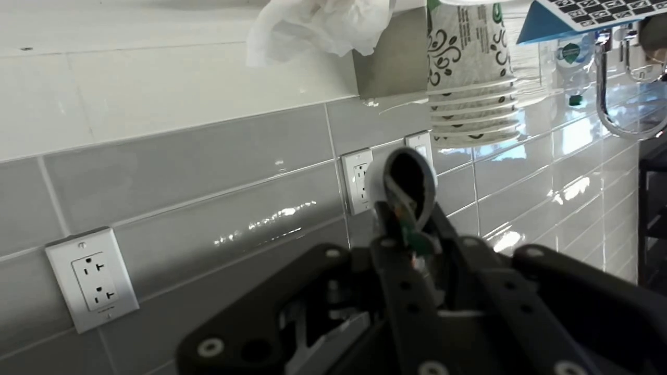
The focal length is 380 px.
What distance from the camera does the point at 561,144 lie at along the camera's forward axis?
1.170 meters

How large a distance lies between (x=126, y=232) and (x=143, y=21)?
0.859ft

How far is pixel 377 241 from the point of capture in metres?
0.130

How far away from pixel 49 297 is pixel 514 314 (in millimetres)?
525

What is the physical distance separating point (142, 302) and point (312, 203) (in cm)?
29.0

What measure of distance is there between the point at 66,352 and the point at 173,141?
0.937 ft

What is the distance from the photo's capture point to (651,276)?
1.728m

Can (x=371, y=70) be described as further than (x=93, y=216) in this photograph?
Yes

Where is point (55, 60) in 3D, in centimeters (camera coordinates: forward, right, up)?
(41.9, -30.7, 14.1)

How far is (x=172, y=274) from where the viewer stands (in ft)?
1.729

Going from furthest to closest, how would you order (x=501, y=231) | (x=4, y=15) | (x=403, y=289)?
(x=501, y=231)
(x=4, y=15)
(x=403, y=289)

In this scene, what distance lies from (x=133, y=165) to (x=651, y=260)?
2.093 metres

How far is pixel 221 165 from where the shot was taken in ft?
1.807

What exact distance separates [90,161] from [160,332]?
0.246m

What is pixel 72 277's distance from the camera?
1.484 ft

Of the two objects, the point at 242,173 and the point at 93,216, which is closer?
the point at 93,216

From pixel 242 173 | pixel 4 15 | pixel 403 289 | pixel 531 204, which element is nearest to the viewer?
pixel 403 289

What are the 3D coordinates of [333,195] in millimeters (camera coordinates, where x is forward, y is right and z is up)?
(678, -4, -11)

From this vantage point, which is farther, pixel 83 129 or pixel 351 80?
pixel 351 80

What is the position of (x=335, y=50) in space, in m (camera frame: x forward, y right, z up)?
(0.390, -0.001, 0.142)

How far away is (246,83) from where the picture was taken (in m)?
0.557

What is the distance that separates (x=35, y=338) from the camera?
1.440ft

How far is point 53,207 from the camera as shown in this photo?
1.438ft
